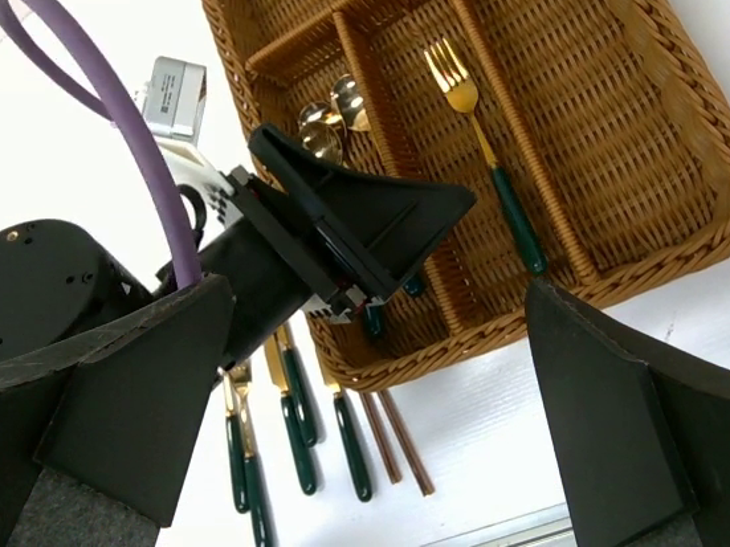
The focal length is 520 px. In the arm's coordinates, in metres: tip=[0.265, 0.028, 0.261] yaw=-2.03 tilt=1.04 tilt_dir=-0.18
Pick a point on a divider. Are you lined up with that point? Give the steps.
Divider: pixel (583, 265)
Going straight down, the gripper lands at: (535, 286)
Error right in the image ≈ 0.039 m
Error up in the image ≈ 0.012 m
Image right, in the arm's axes = (cos(yaw), sin(yaw)) = (cos(-2.03), sin(-2.03)) = (-0.443, -0.896)
Image up, in the arm's axes = (-sin(yaw), cos(yaw)) = (0.896, -0.443)
Move = error right * image right + error up * image up = 0.039 * (-0.443, -0.896) + 0.012 * (0.896, -0.443) = (-0.007, -0.040) m
Goal = tip + move = (0.265, 0.028) + (-0.007, -0.040) = (0.258, -0.012) m
Length of the move = sqrt((-0.007)^2 + (-0.040)^2) = 0.041 m
Lined up (within 0.02 m)? 0.041 >= 0.02, so no
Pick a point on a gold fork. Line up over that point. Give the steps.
Gold fork: pixel (451, 73)
Going straight down, the gripper lands at: (535, 286)
Error right in the image ≈ -0.055 m
Error up in the image ≈ 0.158 m
Image right, in the arm's axes = (cos(yaw), sin(yaw)) = (cos(-2.03), sin(-2.03)) = (-0.443, -0.896)
Image up, in the arm's axes = (-sin(yaw), cos(yaw)) = (0.896, -0.443)
Move = error right * image right + error up * image up = -0.055 * (-0.443, -0.896) + 0.158 * (0.896, -0.443) = (0.166, -0.021) m
Goal = tip + move = (0.265, 0.028) + (0.166, -0.021) = (0.431, 0.007) m
Length of the move = sqrt(0.166^2 + (-0.021)^2) = 0.167 m
Lined up before moving (within 0.02 m)? 0.167 >= 0.02, so no
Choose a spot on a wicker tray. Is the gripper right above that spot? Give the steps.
Wicker tray: pixel (615, 133)
Going straight down, the gripper lands at: (535, 286)
Error right in the image ≈ 0.057 m
Error up in the image ≈ 0.103 m
Image right, in the arm's axes = (cos(yaw), sin(yaw)) = (cos(-2.03), sin(-2.03)) = (-0.443, -0.896)
Image up, in the arm's axes = (-sin(yaw), cos(yaw)) = (0.896, -0.443)
Move = error right * image right + error up * image up = 0.057 * (-0.443, -0.896) + 0.103 * (0.896, -0.443) = (0.067, -0.097) m
Goal = tip + move = (0.265, 0.028) + (0.067, -0.097) = (0.332, -0.069) m
Length of the move = sqrt(0.067^2 + (-0.097)^2) = 0.118 m
Lined up (within 0.02 m)? 0.118 >= 0.02, so no
